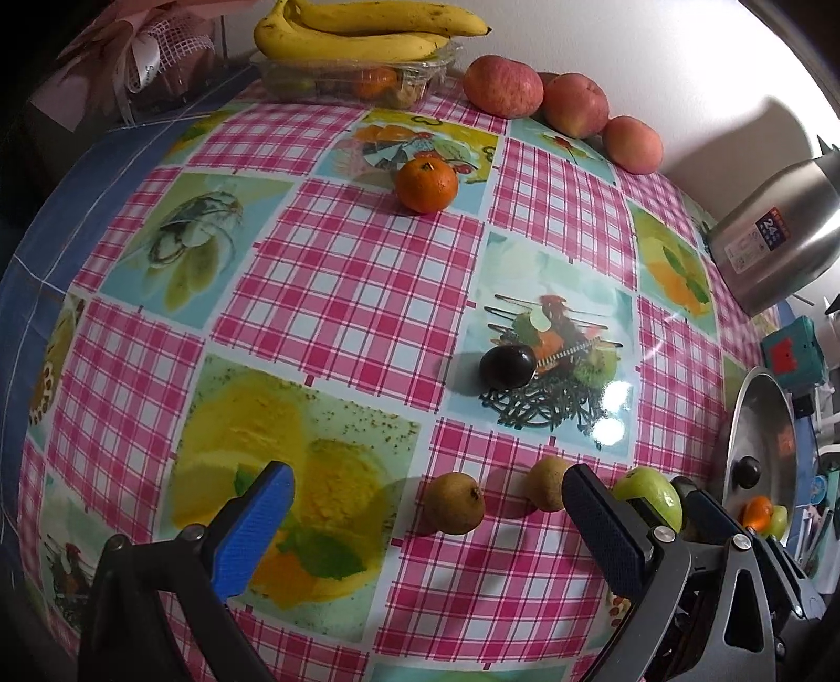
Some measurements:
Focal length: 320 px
Sliding the green fruit at (643, 481) over to the orange at (424, 183) would move it in the image in this vertical direction: up.
from the camera's view, the orange at (424, 183) is, relative to the green fruit at (643, 481), on the left.
If the robot picked up the dark fruit at (505, 368), it would carry it to the green fruit at (643, 481) by moving it to the right in the frame.
the on-screen vertical direction for getting the green fruit at (643, 481) to the dark fruit at (505, 368) is up
